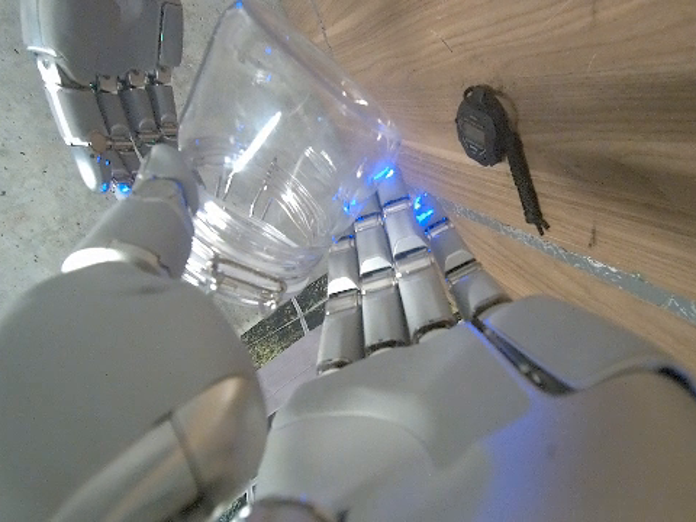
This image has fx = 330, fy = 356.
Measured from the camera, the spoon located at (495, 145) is 0.31 m away.
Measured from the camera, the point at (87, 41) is 0.23 m away.
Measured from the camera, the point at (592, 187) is 0.25 m away.
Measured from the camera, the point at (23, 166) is 0.75 m away.
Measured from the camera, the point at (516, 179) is 0.31 m away.
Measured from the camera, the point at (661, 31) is 0.17 m away.
